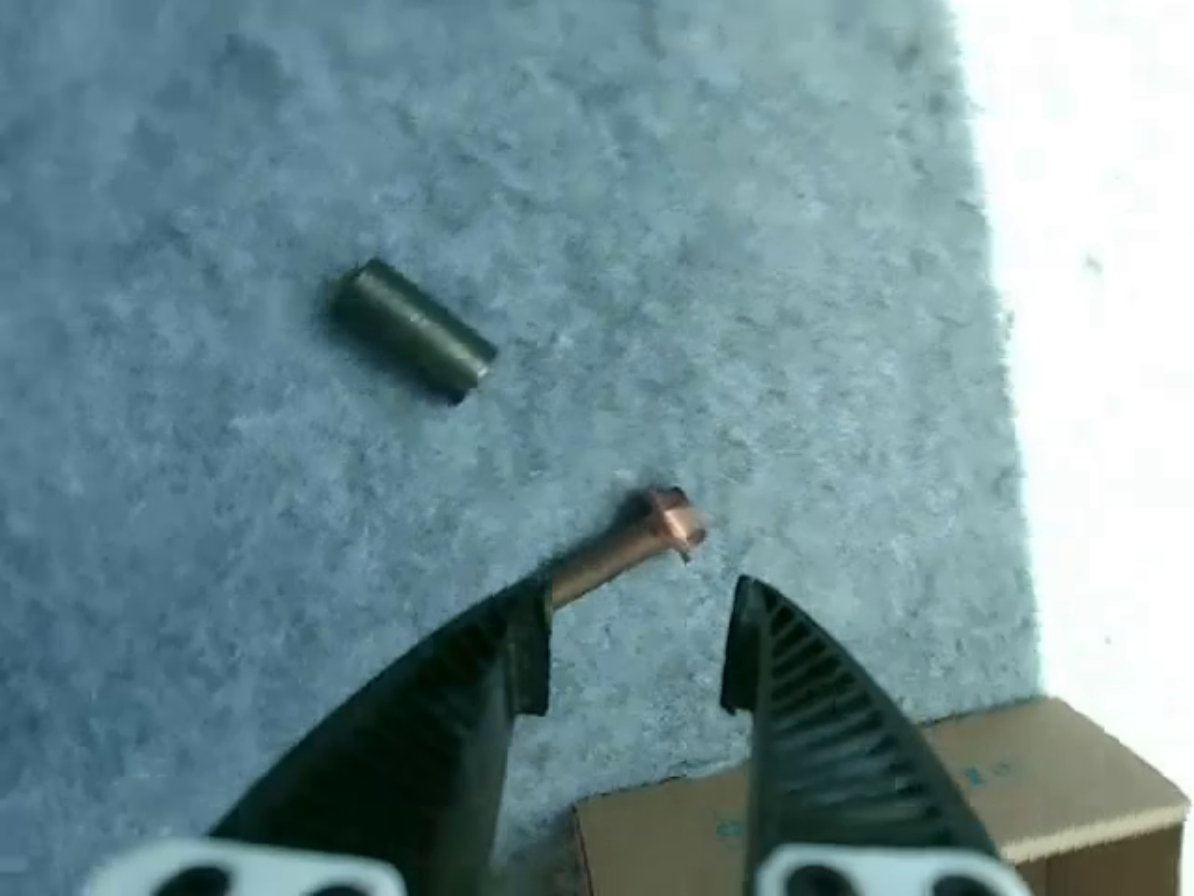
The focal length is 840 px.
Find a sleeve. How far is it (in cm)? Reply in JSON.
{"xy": [415, 333], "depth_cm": 18.5}
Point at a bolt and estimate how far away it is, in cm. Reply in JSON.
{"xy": [624, 544], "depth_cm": 21.0}
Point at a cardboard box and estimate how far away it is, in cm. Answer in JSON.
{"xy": [1023, 781], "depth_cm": 22.2}
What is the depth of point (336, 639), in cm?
20.8
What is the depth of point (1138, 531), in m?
0.256
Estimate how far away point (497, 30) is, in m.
0.191
